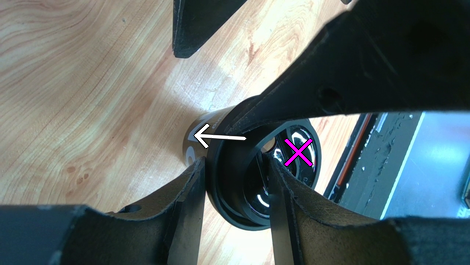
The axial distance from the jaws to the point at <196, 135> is 4 centimeters.
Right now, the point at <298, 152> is 4 centimeters from the gripper tips.
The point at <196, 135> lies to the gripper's left.
